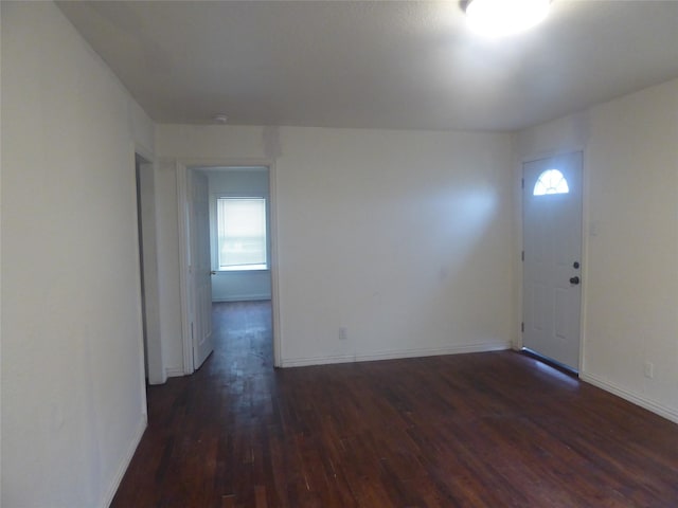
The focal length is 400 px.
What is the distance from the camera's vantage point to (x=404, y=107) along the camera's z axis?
3355mm

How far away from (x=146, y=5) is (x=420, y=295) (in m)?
3.46

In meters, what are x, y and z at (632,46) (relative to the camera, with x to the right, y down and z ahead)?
(1.63, -1.15, 2.24)

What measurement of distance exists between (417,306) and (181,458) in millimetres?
2696

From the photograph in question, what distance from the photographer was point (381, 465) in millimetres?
2396

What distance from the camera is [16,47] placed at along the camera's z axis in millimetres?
1353

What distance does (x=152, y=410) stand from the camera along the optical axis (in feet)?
10.4

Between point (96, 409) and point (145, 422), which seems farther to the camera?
point (145, 422)

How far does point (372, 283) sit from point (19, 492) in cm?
329

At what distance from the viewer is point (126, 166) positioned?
2703 mm

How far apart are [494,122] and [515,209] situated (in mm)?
1034

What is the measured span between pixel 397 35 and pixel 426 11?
0.82 feet

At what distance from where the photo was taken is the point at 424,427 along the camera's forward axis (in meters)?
2.85

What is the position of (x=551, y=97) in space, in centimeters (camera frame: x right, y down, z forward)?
(167, -123, 318)

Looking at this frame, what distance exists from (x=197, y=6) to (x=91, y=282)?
1390 mm

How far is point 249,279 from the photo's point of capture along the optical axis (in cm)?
803

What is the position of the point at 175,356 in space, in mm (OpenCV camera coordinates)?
(-1571, 981, 3875)

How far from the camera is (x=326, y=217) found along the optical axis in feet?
13.5

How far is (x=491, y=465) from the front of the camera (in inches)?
94.0

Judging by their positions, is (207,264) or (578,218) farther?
(207,264)

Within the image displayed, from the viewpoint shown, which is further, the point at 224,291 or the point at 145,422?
the point at 224,291

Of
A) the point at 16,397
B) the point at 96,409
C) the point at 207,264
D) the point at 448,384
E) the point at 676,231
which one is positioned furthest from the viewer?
the point at 207,264

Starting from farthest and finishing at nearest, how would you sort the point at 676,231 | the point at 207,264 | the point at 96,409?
the point at 207,264, the point at 676,231, the point at 96,409
